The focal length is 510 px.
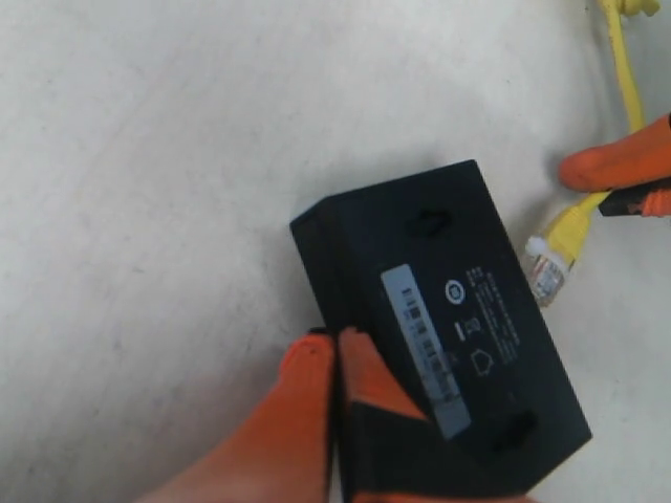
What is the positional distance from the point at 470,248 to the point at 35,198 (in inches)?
4.09

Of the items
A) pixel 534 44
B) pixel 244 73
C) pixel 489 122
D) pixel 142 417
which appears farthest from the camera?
pixel 534 44

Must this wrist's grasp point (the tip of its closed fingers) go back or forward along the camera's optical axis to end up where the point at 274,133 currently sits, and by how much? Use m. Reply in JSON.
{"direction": "forward", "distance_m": 0.028}

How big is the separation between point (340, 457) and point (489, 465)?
40 millimetres

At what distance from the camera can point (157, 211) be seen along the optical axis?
12.6cm

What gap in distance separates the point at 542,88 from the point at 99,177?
0.576 ft

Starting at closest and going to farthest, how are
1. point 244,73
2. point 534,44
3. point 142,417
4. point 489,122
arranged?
point 142,417 → point 244,73 → point 489,122 → point 534,44

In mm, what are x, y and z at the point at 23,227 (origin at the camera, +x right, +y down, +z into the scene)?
(-66, 0, 112)

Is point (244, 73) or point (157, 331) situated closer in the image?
point (157, 331)

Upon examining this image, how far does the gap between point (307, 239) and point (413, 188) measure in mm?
30

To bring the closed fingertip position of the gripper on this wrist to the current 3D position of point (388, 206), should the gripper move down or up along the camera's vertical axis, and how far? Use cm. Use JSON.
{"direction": "up", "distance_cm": 3.7}

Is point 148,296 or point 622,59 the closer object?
point 148,296

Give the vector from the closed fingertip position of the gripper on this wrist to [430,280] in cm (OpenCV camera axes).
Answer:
(2.2, -1.9, 0.6)

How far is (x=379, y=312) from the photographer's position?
11.7cm

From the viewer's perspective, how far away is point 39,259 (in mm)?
111

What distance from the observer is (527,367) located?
13.4 centimetres

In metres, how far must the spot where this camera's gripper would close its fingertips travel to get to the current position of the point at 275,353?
0.019

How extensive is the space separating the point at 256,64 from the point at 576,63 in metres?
0.156

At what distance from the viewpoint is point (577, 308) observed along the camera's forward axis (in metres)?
0.187

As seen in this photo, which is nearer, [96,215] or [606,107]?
[96,215]

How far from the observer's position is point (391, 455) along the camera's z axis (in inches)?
2.76

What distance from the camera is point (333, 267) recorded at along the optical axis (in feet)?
0.409

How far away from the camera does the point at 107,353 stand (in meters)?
0.112

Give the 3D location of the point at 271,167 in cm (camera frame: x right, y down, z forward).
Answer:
(-1.8, -1.7, 14.4)

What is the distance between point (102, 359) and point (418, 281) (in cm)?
7.3

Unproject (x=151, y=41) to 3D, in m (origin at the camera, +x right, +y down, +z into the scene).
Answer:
(-0.048, -0.050, 0.138)

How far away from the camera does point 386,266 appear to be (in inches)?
4.74
